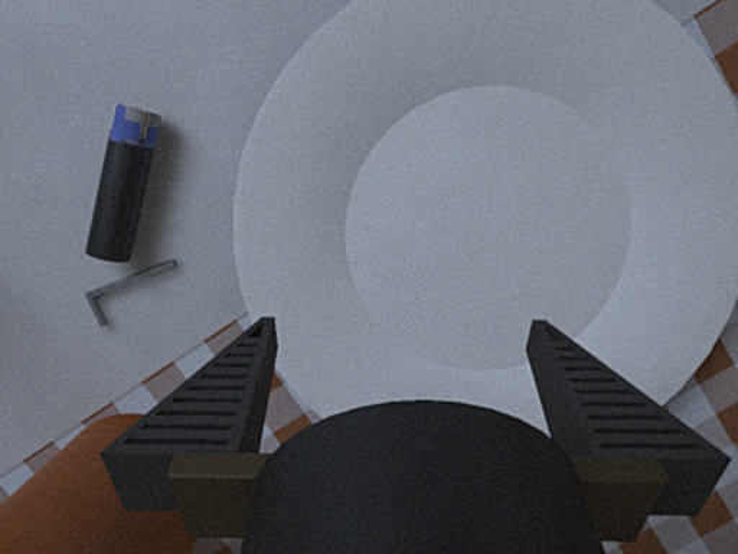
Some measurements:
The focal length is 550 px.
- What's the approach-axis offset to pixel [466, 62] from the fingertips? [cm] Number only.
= 11.4
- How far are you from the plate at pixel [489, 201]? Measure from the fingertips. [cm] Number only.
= 10.4
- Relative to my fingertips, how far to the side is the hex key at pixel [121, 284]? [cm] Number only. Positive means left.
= +12.3
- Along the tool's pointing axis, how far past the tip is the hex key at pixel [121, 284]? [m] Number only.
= 0.079
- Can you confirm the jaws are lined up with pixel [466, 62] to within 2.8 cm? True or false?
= false
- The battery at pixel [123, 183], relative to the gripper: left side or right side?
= left
